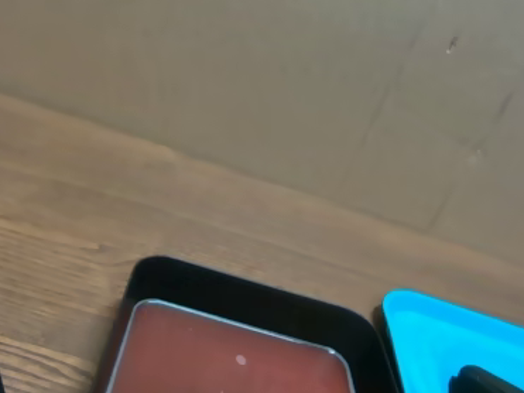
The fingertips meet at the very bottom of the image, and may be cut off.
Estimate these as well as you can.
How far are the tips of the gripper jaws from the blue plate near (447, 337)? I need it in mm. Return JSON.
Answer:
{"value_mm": 404}
